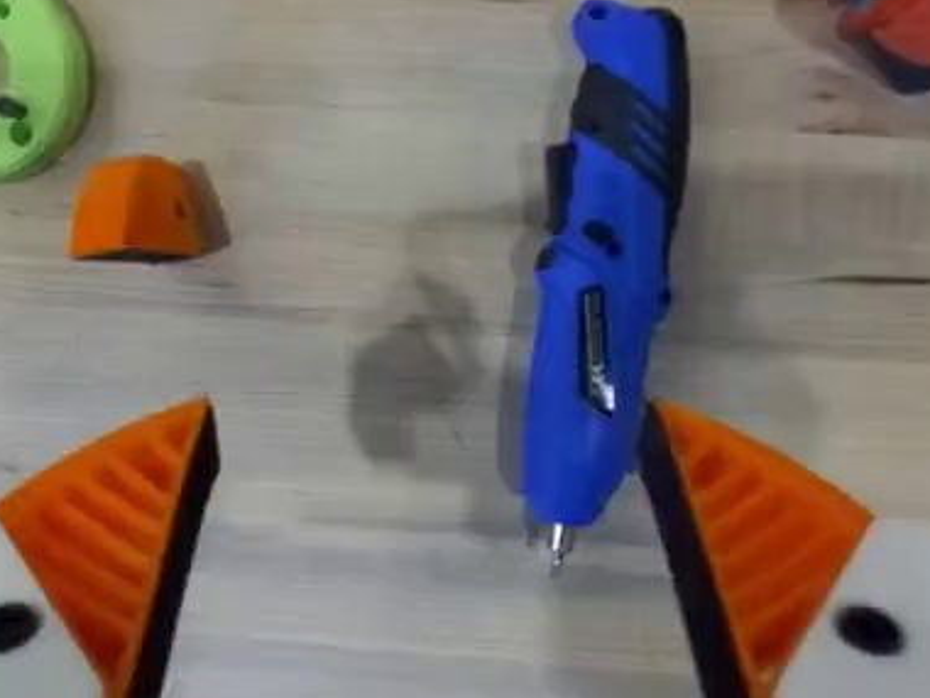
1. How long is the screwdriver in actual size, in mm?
212 mm
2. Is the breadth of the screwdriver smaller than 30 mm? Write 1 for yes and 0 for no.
0
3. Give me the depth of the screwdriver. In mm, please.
338 mm
